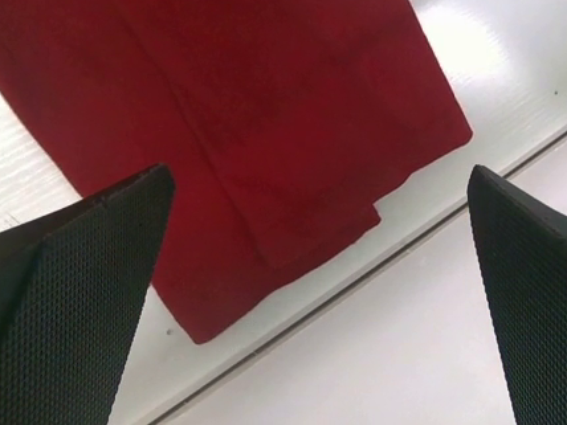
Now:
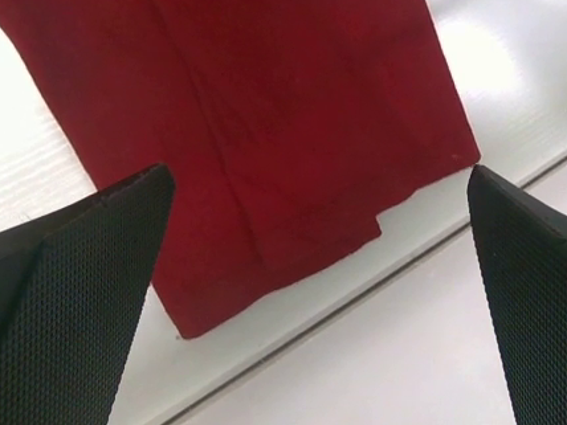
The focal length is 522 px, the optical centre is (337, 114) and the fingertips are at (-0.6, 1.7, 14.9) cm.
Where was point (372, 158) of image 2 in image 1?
[365, 146]
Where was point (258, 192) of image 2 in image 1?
[250, 189]
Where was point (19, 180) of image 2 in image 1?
out of view
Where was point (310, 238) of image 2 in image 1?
[309, 233]
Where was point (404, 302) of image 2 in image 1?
[401, 289]
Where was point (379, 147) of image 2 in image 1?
[371, 135]
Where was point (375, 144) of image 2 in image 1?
[366, 132]
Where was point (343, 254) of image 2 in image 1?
[345, 245]
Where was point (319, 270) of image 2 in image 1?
[321, 264]
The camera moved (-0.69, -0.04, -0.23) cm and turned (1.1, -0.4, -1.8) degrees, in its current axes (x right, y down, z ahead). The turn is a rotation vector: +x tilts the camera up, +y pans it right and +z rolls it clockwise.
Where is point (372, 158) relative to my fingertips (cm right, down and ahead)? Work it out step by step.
In image 1: (365, 146)
Lens distortion: small
Corrected for the turn = (365, 146) rotated by (-1.1, 0.4, 1.8) degrees = (368, 157)
Parallax in x = 368 − 372 = -4 px, too small to triangulate
Estimated depth ≈ 31.0 cm
Right of the camera = (x − centre x) × depth ÷ focal length = (372 − 337) × 31.0 ÷ 522 = 2.1 cm
Down from the camera = (y − centre y) × depth ÷ focal length = (158 − 114) × 31.0 ÷ 522 = 2.6 cm
Offset = (right, down, depth) − fingertips = (2.1, 2.6, 31.0) − (-0.6, 1.7, 14.9) = (2.7, 0.9, 16.1) cm
Would closing now pinch that exact spot? no
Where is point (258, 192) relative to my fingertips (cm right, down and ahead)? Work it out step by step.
In image 1: (250, 189)
Lens distortion: too large to triangulate
Estimated depth ≈ 29.2 cm
Right of the camera = (x − centre x) × depth ÷ focal length = (258 − 337) × 29.2 ÷ 522 = -4.4 cm
Down from the camera = (y − centre y) × depth ÷ focal length = (192 − 114) × 29.2 ÷ 522 = 4.4 cm
Offset = (right, down, depth) − fingertips = (-4.4, 4.4, 29.2) − (-0.6, 1.7, 14.9) = (-3.8, 2.7, 14.3) cm
Would closing now pinch that exact spot? no
